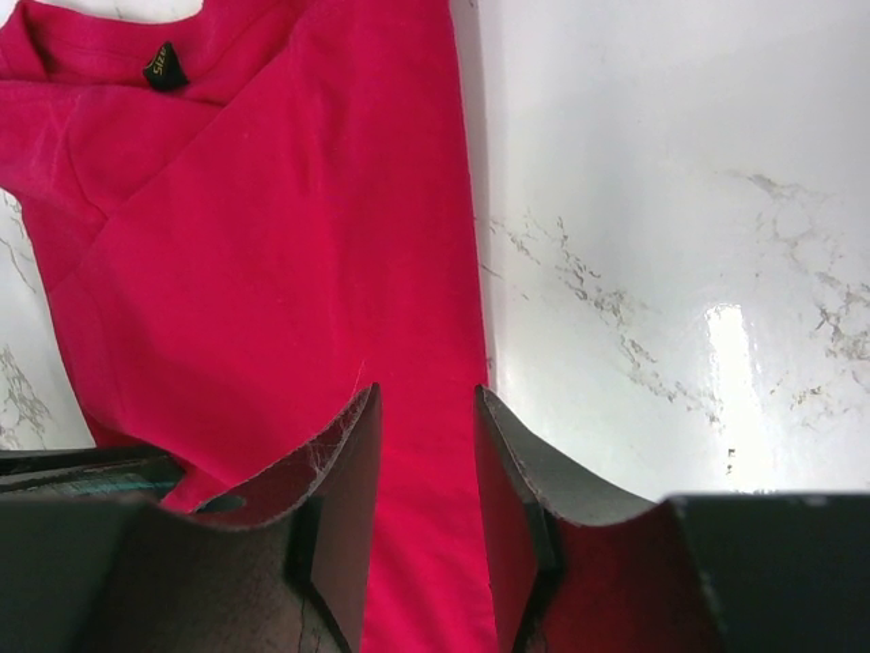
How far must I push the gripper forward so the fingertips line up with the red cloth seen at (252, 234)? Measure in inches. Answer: 3.2 inches
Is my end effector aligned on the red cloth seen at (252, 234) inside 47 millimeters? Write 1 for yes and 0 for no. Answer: 0
